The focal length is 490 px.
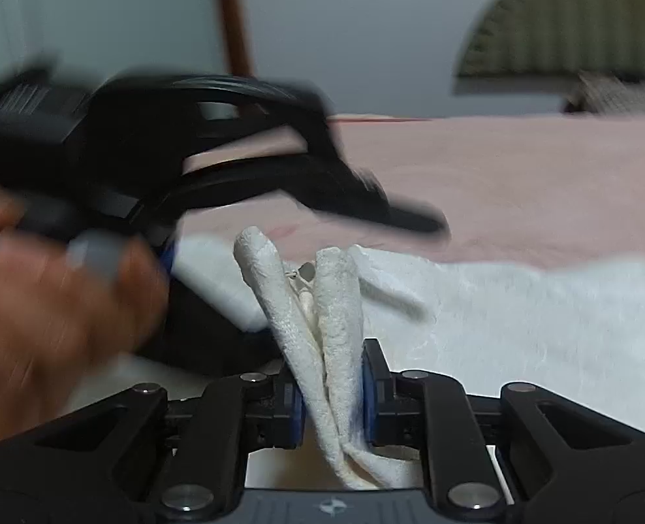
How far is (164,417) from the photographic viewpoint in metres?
0.084

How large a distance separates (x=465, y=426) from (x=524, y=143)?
555mm

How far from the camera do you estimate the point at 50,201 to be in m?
0.166

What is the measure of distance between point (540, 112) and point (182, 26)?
1139 mm

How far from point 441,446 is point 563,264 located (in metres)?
0.269

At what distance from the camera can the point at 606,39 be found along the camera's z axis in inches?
43.16

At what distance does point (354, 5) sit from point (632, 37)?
0.867m

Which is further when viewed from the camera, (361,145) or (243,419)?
(361,145)

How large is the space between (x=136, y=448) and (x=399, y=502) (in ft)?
0.136

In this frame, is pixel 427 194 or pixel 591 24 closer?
pixel 427 194

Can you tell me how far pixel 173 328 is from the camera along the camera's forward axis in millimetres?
213

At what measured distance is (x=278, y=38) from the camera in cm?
157.0

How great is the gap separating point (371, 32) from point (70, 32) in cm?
90.9

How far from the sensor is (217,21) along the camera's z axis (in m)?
1.519

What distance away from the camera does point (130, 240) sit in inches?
7.10

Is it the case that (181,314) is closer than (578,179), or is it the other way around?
(181,314)

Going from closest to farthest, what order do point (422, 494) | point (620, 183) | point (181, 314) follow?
point (422, 494), point (181, 314), point (620, 183)

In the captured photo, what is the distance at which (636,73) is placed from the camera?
43.10 inches

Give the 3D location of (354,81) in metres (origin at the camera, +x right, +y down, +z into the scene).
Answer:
(0.103, -0.594, 1.537)

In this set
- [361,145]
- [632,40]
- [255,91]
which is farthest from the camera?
[632,40]

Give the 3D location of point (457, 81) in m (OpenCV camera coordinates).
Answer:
(0.415, -0.552, 1.384)

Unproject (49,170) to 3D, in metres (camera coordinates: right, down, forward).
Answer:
(-0.102, -0.033, 0.159)

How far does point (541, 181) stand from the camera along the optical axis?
0.432 metres
